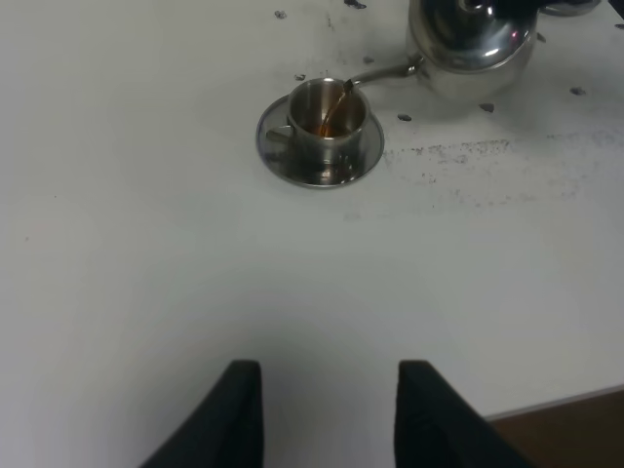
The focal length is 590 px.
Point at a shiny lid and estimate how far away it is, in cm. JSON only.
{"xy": [466, 36], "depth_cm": 36.5}
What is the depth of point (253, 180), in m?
0.428
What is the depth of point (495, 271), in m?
0.400
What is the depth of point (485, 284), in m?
0.394
